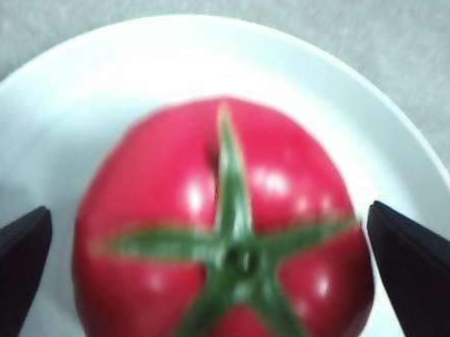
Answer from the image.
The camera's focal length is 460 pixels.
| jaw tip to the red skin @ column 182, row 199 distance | 1 inch |
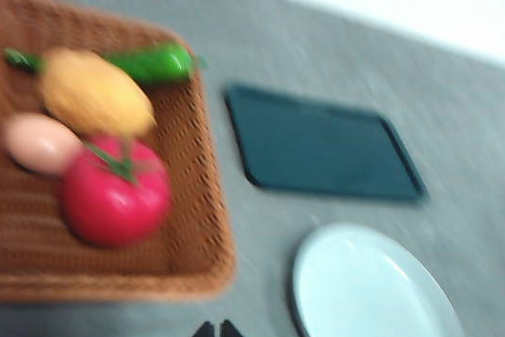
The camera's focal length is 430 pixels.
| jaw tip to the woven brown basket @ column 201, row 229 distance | 9 inches |
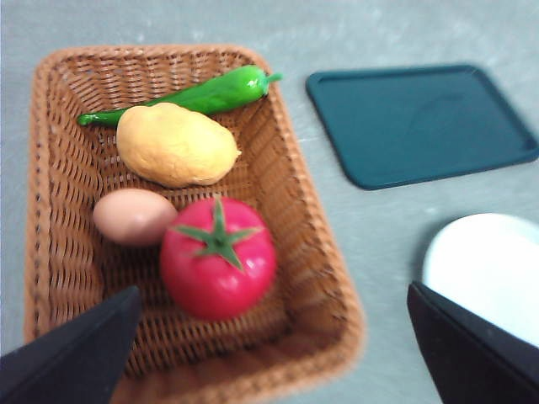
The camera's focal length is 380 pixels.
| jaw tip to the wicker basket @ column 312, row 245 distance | 6 inches |
